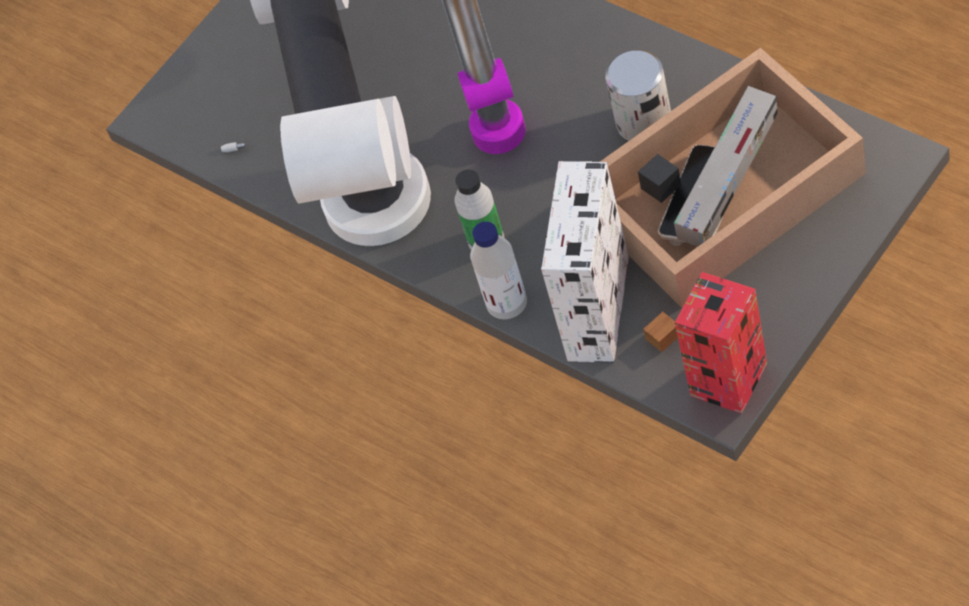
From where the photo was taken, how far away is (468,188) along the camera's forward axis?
3.11 metres

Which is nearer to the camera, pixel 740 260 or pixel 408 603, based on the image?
pixel 740 260

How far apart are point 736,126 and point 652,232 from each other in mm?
172

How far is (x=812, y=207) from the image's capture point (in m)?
3.15

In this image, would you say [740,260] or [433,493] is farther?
[433,493]

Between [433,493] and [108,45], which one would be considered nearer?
[433,493]

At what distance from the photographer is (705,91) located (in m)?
3.20

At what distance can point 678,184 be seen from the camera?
10.423ft

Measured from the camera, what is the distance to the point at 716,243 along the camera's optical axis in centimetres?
306.9

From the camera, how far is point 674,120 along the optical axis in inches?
125.48

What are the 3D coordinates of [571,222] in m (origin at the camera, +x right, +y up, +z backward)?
(0.104, 0.095, -2.964)

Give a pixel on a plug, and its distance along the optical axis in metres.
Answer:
(232,147), 3.375 metres

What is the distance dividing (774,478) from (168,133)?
46.75 inches

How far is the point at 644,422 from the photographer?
4.11 meters

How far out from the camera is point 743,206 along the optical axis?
3181 millimetres

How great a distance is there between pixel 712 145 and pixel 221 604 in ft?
4.25

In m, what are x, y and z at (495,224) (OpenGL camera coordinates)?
(0.014, 0.099, -3.178)

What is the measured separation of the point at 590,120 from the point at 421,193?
9.85 inches
